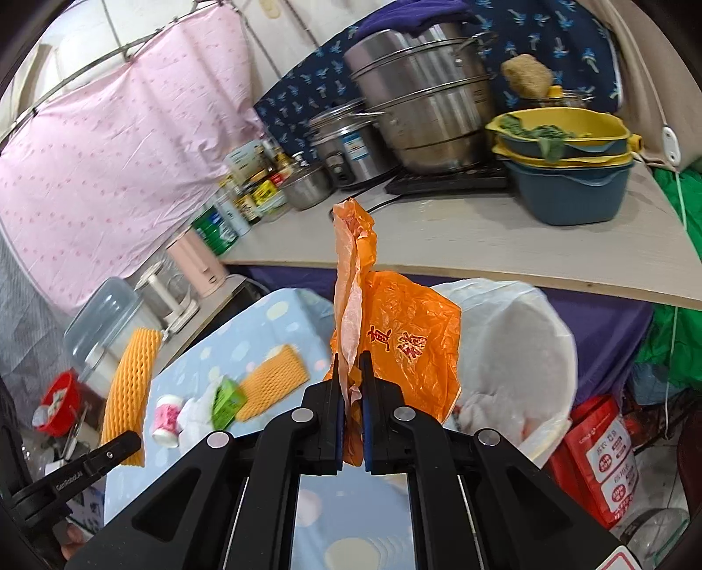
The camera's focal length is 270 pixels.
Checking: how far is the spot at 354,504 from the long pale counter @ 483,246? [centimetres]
roughly 36.2 cm
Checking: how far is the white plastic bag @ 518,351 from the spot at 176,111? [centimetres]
roughly 141.8 cm
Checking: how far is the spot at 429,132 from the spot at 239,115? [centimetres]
roughly 106.0 cm
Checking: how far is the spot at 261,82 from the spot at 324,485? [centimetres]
roughly 154.2 cm
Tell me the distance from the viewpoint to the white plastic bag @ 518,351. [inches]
Around 12.5 in.
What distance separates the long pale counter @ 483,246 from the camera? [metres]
Close to 0.351 m.
